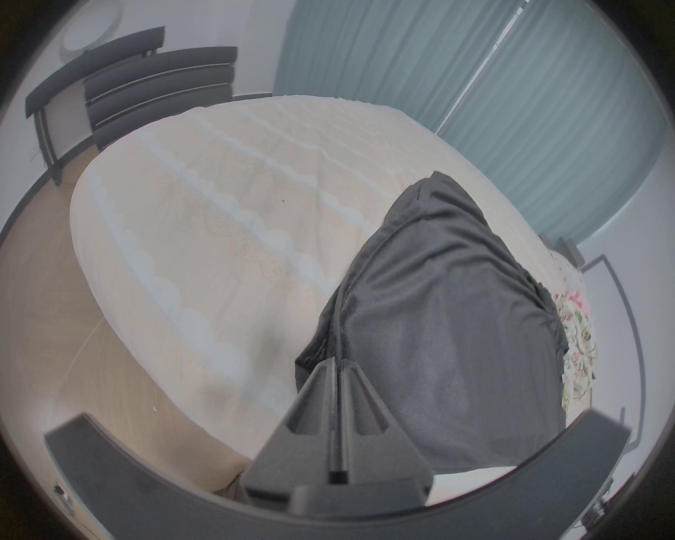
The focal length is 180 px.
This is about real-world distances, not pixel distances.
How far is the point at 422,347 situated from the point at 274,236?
13.3 centimetres

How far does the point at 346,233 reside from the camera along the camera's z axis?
15.7 centimetres

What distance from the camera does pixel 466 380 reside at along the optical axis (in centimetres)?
11.7

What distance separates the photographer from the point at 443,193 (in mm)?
243

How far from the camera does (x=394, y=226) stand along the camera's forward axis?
167mm

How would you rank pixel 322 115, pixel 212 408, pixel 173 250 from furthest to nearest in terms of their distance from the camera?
pixel 322 115 → pixel 173 250 → pixel 212 408

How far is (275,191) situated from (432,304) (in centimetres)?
16.8

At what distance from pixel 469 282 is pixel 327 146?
0.263m

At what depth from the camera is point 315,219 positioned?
0.152m

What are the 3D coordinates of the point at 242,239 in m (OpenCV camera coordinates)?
(-0.066, -0.021, 0.118)

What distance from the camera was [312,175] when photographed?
0.182 metres

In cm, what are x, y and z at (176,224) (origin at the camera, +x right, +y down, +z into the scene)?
(-11.6, -3.3, 10.4)

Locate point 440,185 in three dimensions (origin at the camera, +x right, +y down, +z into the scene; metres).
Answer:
(0.168, -0.137, 0.256)

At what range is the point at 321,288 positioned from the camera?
4.82 inches

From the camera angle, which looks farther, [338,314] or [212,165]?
[212,165]

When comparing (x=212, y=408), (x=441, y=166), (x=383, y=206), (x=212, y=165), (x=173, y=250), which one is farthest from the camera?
(x=441, y=166)

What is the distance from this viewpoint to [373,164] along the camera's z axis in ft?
0.835

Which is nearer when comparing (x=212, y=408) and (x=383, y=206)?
(x=212, y=408)

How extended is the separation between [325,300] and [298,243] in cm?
4.7

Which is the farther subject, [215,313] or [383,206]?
[383,206]

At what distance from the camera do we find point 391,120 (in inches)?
22.09

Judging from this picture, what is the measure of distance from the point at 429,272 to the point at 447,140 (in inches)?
61.50

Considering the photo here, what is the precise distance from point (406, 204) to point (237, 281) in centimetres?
19.2
